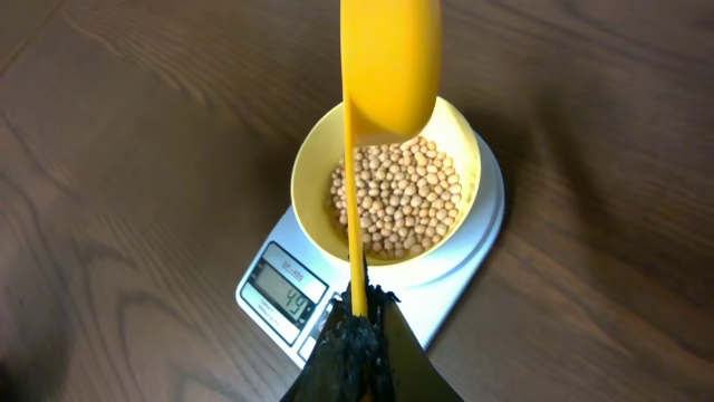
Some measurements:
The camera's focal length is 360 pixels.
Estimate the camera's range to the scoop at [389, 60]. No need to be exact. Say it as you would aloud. four inches
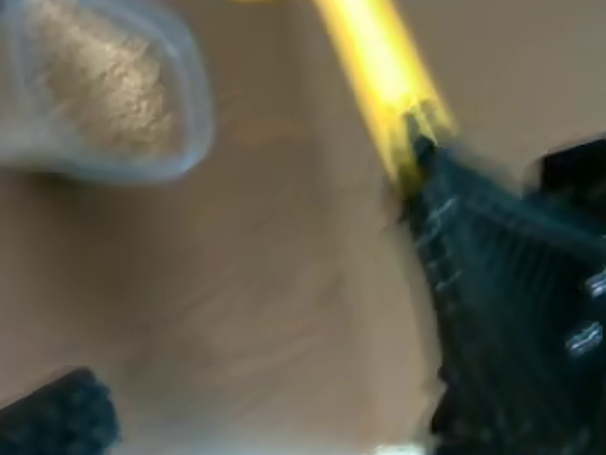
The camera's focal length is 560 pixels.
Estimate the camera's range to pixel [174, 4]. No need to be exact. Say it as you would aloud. twenty-three inches
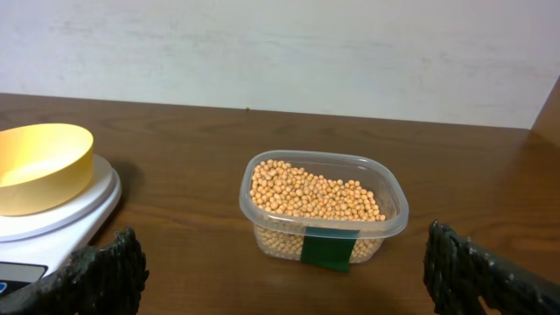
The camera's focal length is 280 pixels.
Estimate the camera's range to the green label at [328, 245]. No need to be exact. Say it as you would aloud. ten inches
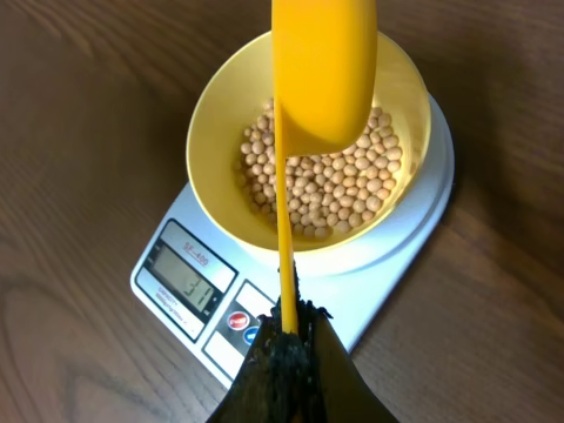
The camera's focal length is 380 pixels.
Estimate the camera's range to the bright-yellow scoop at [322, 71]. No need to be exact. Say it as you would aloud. four inches
